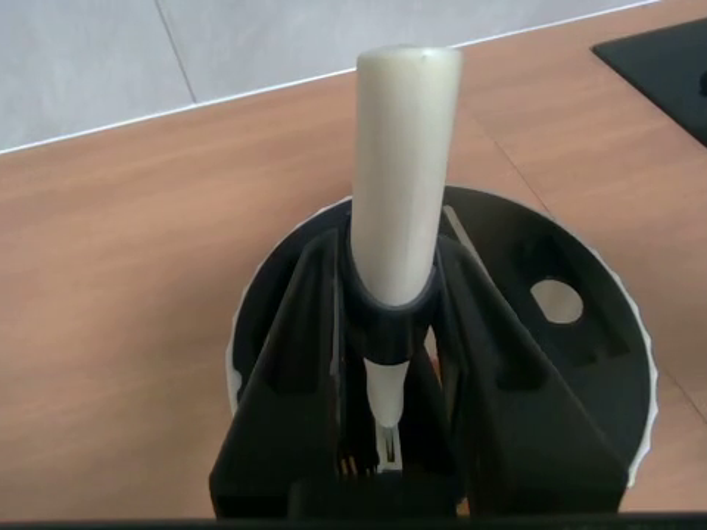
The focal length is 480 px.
* **farther item, the spot at (x=528, y=149) vs the spot at (x=698, y=408):** The spot at (x=528, y=149).
* **lens-to-spot at (x=102, y=390) distance:** 0.359 m.
* **Euclidean the spot at (x=698, y=408)–the spot at (x=102, y=390):** 0.439 m.
* **which farther the spot at (x=514, y=40) or the spot at (x=505, y=167):** The spot at (x=514, y=40).
* **3D dist the spot at (x=233, y=175) to the spot at (x=13, y=289):** 0.227 m.
* **measured depth of the spot at (x=13, y=289):** 0.421 m.
